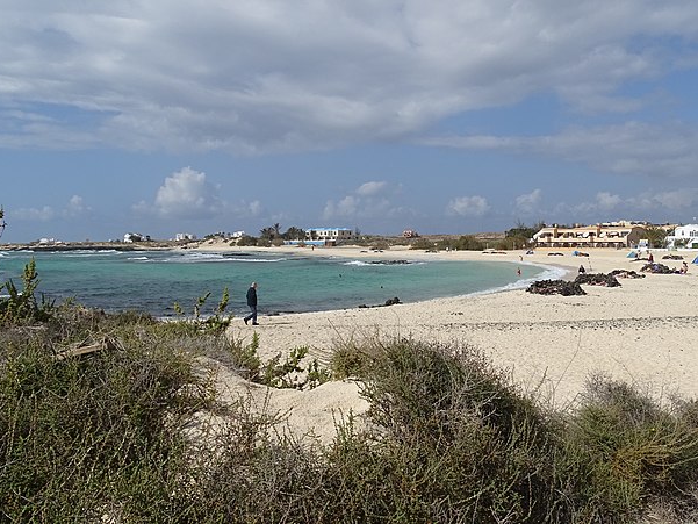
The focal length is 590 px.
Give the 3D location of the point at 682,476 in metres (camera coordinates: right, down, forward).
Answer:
(2.36, 1.52, 4.07)

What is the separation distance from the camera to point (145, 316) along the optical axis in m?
12.5

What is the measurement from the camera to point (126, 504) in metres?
2.82

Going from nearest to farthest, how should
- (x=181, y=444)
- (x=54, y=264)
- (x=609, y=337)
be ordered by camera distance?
(x=181, y=444) < (x=609, y=337) < (x=54, y=264)

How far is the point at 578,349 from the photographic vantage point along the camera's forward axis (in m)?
12.9

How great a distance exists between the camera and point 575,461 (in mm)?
3705

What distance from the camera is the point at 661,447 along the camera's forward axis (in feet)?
12.7

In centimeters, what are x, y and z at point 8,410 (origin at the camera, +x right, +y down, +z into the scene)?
(-187, 82, 339)

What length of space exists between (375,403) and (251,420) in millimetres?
788

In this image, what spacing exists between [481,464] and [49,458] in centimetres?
229

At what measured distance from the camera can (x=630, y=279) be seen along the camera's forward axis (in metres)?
34.8

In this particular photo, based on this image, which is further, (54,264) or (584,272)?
(54,264)

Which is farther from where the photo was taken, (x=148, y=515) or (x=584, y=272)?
(x=584, y=272)

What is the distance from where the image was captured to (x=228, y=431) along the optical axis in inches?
131

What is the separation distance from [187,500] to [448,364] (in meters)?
1.84

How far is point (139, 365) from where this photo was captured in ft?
13.8

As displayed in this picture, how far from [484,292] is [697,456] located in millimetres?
27375

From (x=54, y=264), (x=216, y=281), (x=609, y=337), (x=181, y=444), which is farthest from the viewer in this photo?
(x=54, y=264)

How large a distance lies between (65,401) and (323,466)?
1624 mm

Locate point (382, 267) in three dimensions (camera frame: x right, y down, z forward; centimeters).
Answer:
(339, 59, 5875)

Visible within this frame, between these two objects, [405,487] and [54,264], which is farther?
[54,264]

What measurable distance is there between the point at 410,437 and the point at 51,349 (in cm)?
268

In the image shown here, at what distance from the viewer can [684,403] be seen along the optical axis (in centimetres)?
520
